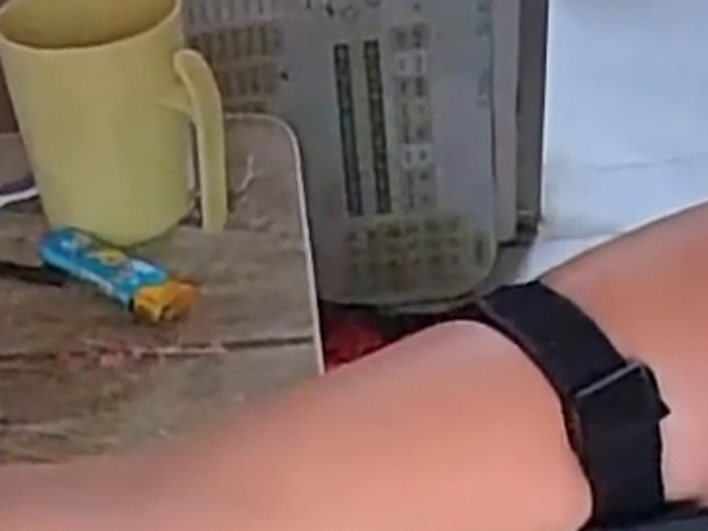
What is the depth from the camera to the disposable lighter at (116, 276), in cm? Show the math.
Edge pixels: (44, 236), (184, 310)
Physical size across the line of sight ≈ 7.2 cm
Size in the image = √((184 − 44)² + (310 − 236)²) = 158 px
Focal length ≈ 1210 px
Depth = focal length × physical size / size in the image = 1210 × 7.2 / 158 = 55.1 cm
